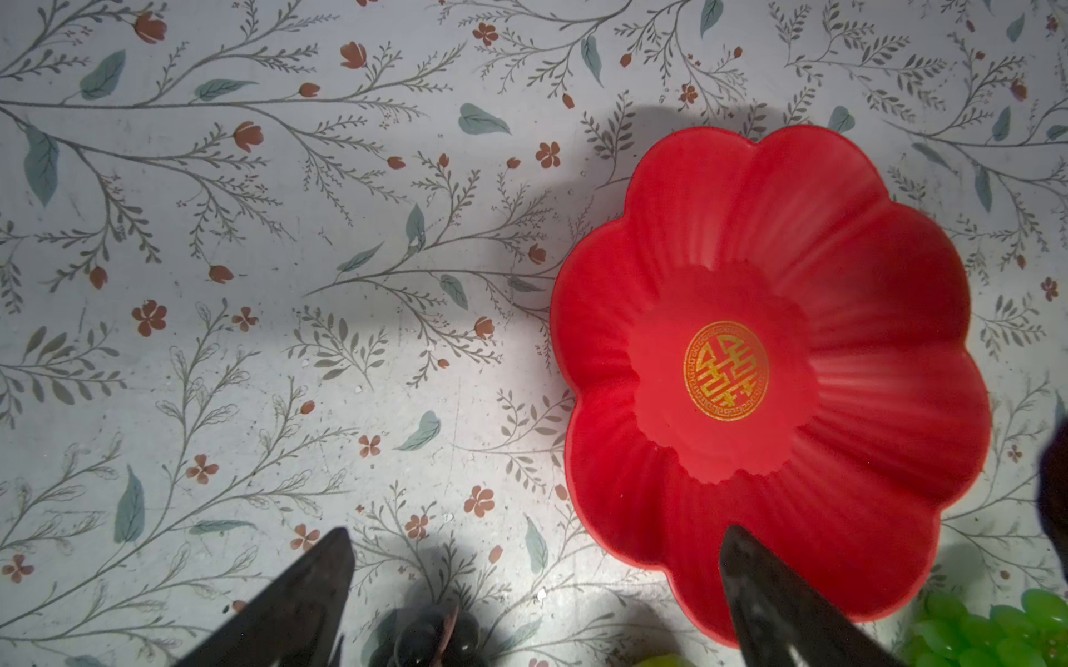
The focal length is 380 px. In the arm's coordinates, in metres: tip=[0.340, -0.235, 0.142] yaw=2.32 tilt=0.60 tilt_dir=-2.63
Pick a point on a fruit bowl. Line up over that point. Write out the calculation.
Fruit bowl: pixel (758, 315)
Spot straight below the gripper: (495, 453)
Error right in the picture ≈ 0.173 m
Error up in the picture ≈ 0.078 m
Picture right, in the arm's axes = (cos(yaw), sin(yaw)) = (cos(2.32), sin(2.32)) = (-0.681, 0.732)
Picture up, in the arm's axes = (-sin(yaw), cos(yaw)) = (-0.732, -0.681)
Move = error right × picture right + error up × picture up = 0.173 × (-0.681, 0.732) + 0.078 × (-0.732, -0.681) = (-0.175, 0.074) m
New position = tip + move = (0.340, -0.235) + (-0.175, 0.074) = (0.165, -0.161) m
Distance to move = √((-0.175)² + 0.074²) = 0.190 m
Lined up before the move (within 0.02 m)? 0.190 ≥ 0.02, so no
